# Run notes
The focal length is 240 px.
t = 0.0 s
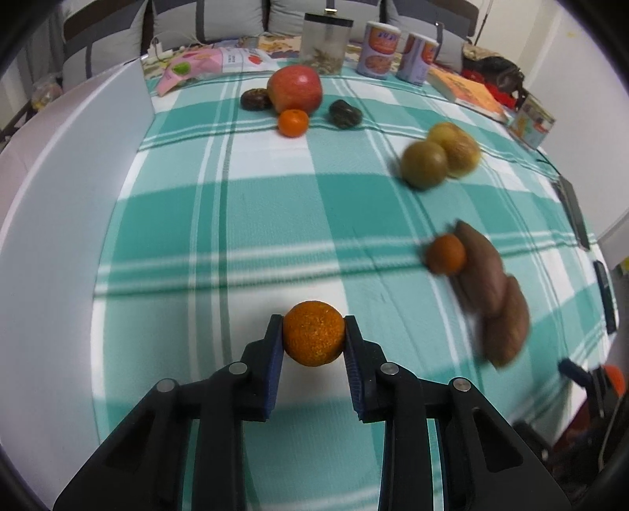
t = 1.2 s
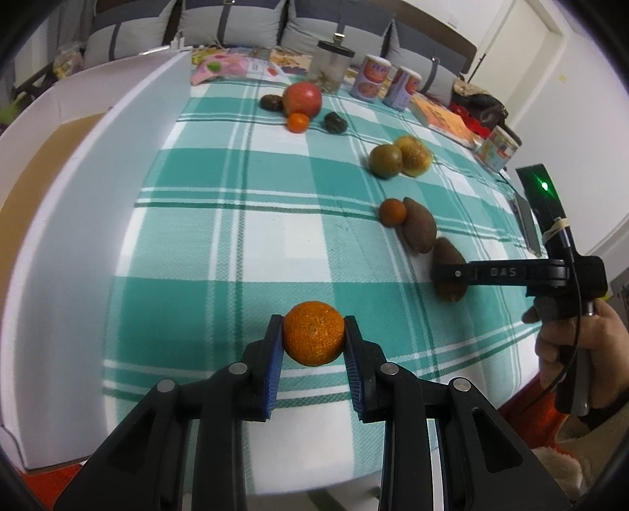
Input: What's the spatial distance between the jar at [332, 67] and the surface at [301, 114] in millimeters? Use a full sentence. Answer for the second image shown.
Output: The actual distance between the jar at [332, 67] and the surface at [301, 114] is close to 229 millimeters.
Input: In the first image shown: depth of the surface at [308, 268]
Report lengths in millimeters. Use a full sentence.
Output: Seen from the camera, the surface at [308, 268] lies at a depth of 164 millimeters.
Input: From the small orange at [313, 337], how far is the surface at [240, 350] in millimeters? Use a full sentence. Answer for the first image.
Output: The real-world distance between the small orange at [313, 337] and the surface at [240, 350] is approximately 59 millimeters.
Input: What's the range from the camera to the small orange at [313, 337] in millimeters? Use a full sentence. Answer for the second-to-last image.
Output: As far as I can tell, the small orange at [313, 337] is 102 millimeters from the camera.
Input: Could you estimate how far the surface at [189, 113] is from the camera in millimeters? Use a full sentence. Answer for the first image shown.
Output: Seen from the camera, the surface at [189, 113] lies at a depth of 246 millimeters.
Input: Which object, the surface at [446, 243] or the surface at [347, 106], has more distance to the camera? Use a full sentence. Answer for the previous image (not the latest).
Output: Of the surface at [446, 243] and the surface at [347, 106], the one farther from the camera is the surface at [347, 106].
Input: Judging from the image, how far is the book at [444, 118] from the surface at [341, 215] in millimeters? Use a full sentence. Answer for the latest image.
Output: Measured in 3D, the distance from the book at [444, 118] to the surface at [341, 215] is 597 millimeters.
